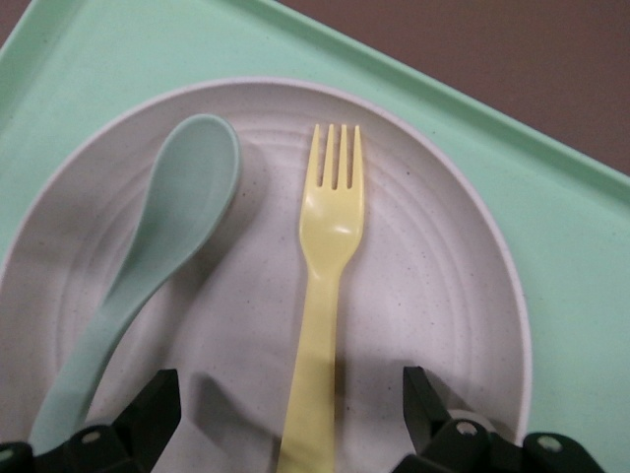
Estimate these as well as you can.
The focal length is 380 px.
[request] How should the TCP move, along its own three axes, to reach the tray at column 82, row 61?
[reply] Move the gripper 4.2 inches left, 5.7 inches up and 1.6 inches forward.
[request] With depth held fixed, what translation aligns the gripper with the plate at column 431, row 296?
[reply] That's 2.2 inches right and 1.5 inches up.
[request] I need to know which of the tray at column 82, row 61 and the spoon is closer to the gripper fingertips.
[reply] I'd say the spoon.
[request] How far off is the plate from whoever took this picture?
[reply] 6.1 inches, roughly.
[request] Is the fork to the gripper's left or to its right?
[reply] Confirmed: right.
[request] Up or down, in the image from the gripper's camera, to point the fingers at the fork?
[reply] Move up in the image.
